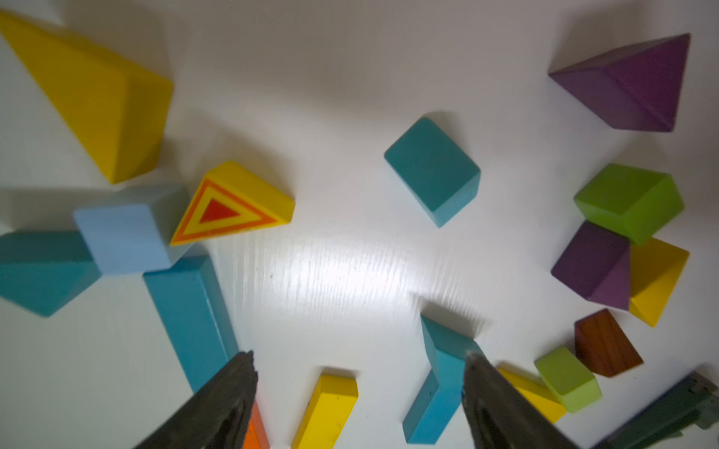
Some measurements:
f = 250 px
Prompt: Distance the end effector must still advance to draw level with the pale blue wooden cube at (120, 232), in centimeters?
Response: Something like 3.1 centimeters.

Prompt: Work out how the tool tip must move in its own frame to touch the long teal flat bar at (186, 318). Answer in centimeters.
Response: Measured from the fingertips in gripper coordinates, the long teal flat bar at (186, 318) lies 9.9 centimeters left, 2.3 centimeters down and 4.3 centimeters forward.

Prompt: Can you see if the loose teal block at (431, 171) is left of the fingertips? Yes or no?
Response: no

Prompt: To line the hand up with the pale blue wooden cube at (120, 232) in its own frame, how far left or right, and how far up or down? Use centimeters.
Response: In the tool frame, pointing the fingers straight at the pale blue wooden cube at (120, 232) calls for a shift of 10.1 centimeters left and 3.7 centimeters up.

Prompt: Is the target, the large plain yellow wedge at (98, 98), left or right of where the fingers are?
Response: That's left.

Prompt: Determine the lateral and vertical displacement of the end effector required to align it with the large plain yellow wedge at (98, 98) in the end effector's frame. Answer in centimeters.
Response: It's 9.3 centimeters left and 8.5 centimeters up in the gripper's frame.

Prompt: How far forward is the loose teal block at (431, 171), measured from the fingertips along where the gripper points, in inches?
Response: That'd be 2.2 inches.

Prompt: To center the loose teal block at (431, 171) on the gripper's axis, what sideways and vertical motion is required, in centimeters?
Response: In the tool frame, pointing the fingers straight at the loose teal block at (431, 171) calls for a shift of 3.5 centimeters right and 5.4 centimeters up.

